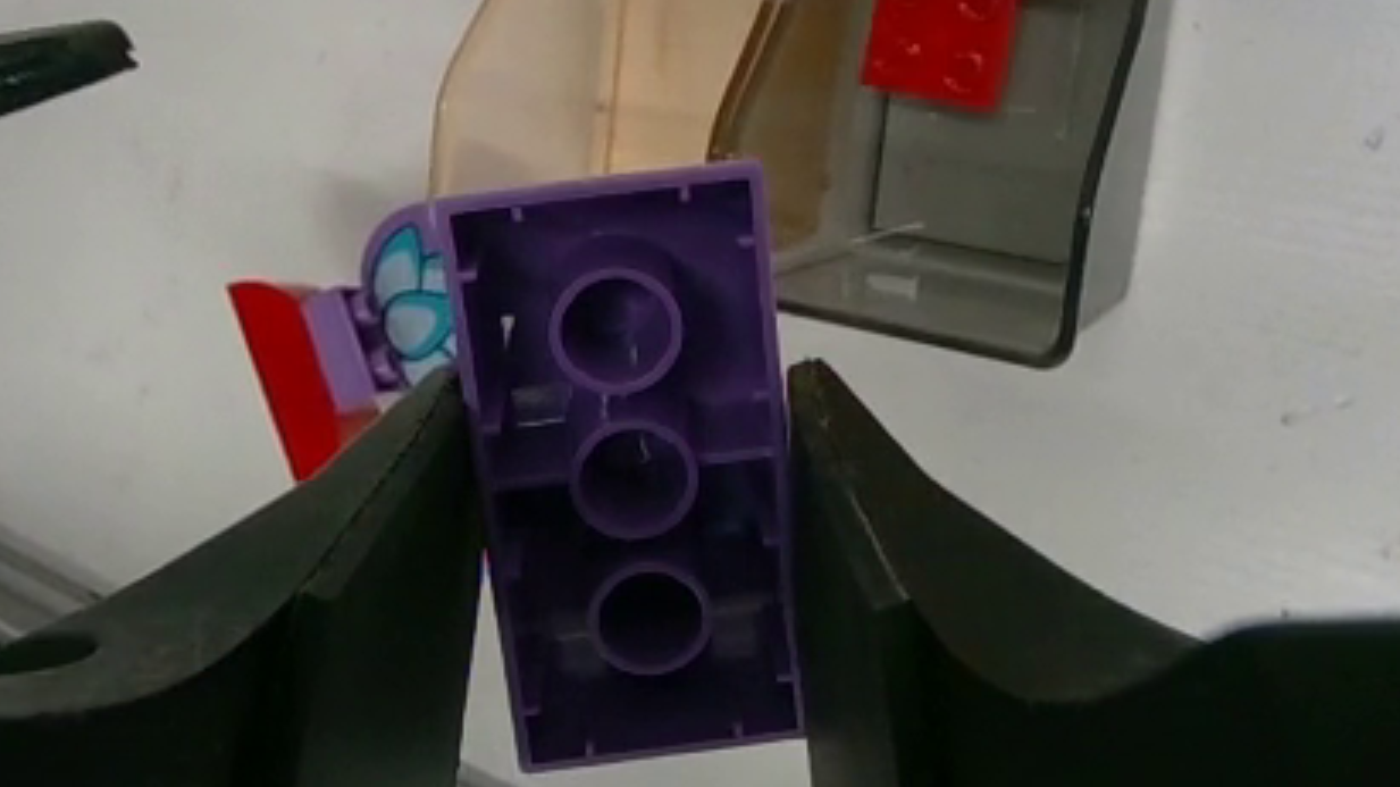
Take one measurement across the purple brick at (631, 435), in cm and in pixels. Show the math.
Real span ≈ 5.8 cm
Opposite edges: (598, 182), (672, 750)
Apparent span = √((672 − 598)² + (750 − 182)²) = 573 px
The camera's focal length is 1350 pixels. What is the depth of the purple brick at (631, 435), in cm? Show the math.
Depth = focal length × real span ÷ apparent span = 1350 × 5.8 ÷ 573 = 13.7 cm
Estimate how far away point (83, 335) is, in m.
0.51
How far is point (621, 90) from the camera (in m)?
0.38
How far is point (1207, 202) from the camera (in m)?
0.30
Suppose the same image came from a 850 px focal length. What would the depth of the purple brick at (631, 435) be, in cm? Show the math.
Depth = focal length × real span ÷ apparent span = 850 × 5.8 ÷ 573 = 8.6 cm
